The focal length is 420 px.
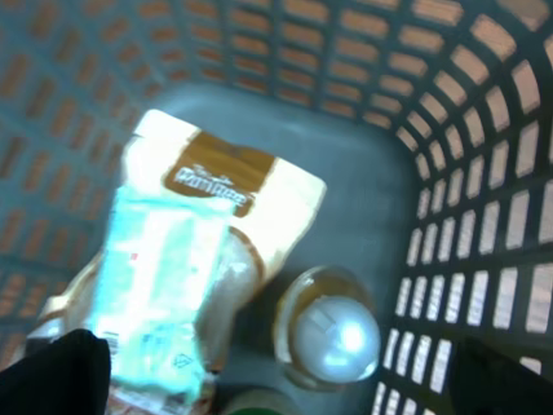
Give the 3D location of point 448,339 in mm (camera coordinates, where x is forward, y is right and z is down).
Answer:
(220, 91, 69)

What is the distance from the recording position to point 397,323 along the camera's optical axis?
288 millimetres

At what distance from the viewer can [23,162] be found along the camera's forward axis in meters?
0.218

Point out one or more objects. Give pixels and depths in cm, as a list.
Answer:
- silver-capped jar [332, 334]: 15.2 cm
- pale teal packet [164, 294]: 25.9 cm
- brown label [229, 184]: 30.5 cm

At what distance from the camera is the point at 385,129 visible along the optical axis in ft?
1.065

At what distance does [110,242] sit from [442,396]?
210mm

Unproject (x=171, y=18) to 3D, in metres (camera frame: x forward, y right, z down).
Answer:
(0.272, -0.069, -0.123)

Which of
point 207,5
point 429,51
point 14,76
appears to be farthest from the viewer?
point 207,5

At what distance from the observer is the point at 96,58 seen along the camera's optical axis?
0.249 metres

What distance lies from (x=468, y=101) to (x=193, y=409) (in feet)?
0.829

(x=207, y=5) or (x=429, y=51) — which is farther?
(x=207, y=5)

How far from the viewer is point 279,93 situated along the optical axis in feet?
1.073

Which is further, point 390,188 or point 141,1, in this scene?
point 390,188

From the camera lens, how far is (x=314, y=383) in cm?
16.3

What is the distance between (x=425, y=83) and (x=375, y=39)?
0.045 metres

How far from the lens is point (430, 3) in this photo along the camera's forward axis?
21.2cm

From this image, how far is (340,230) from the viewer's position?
32.4cm

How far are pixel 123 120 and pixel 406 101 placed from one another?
19.8 centimetres
